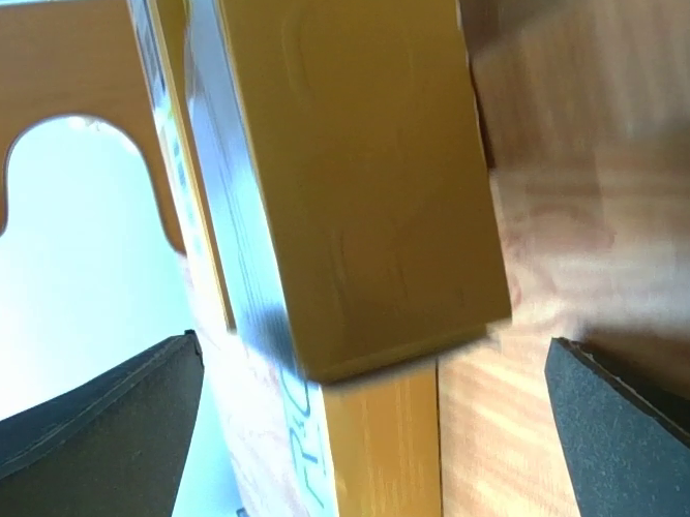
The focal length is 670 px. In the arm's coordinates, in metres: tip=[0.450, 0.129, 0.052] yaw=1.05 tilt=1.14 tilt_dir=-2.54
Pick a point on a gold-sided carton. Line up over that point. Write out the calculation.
Gold-sided carton: pixel (351, 138)
Where the gripper would land: (523, 308)
Gap right in the picture ≈ 0.013 m, ignoring height (the point only appears left of the landing spot because of the viewpoint)
Gap up in the picture ≈ 0.054 m
Picture right, in the arm's axes = (cos(yaw), sin(yaw)) = (cos(1.05), sin(1.05)) = (0.498, 0.867)
Picture up, in the arm's axes = (-sin(yaw), cos(yaw)) = (-0.867, 0.498)
Move = gap right · picture right + gap up · picture up = 0.013 · (0.498, 0.867) + 0.054 · (-0.867, 0.498) = (-0.040, 0.038) m
Target = tip + move = (0.450, 0.129) + (-0.040, 0.038) = (0.410, 0.167) m
Distance to move = √((-0.040)² + 0.038²) = 0.055 m
Lined up before moving (within 0.02 m)? 0.055 ≥ 0.02, so no
